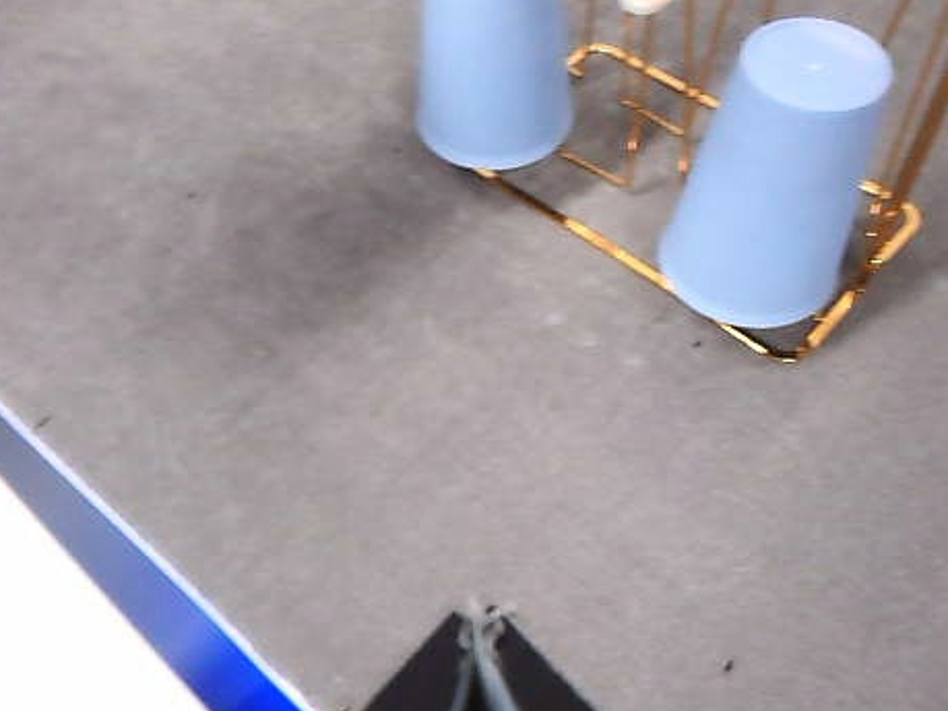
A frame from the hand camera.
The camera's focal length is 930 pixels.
| length estimate for the pale blue cup at pixel column 750, row 251 | 124 mm. |
| the pale blue cup at pixel column 750, row 251 width estimate | 65 mm. |
| the pale blue cup at pixel column 750, row 251 distance from viewpoint | 386 mm. |
